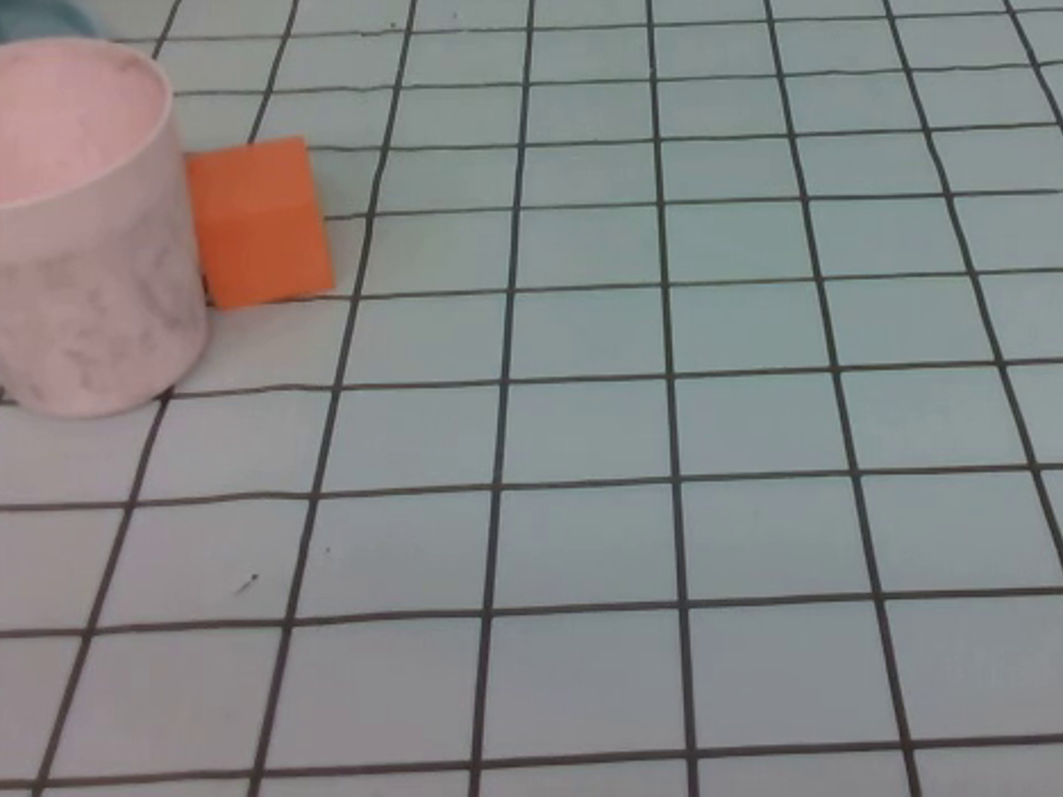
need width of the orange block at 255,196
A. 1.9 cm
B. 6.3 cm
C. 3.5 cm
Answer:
C.
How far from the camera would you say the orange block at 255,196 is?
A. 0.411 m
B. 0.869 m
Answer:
A.
